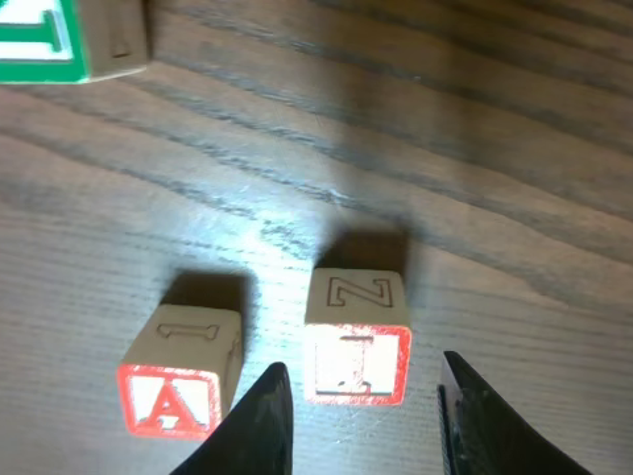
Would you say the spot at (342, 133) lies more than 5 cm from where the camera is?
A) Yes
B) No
A)
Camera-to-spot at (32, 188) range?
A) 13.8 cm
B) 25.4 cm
A)
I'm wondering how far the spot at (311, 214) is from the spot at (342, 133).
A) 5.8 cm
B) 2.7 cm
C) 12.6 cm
B)
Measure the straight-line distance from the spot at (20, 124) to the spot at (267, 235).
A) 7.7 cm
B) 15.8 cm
A)
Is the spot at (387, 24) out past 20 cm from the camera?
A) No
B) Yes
A)
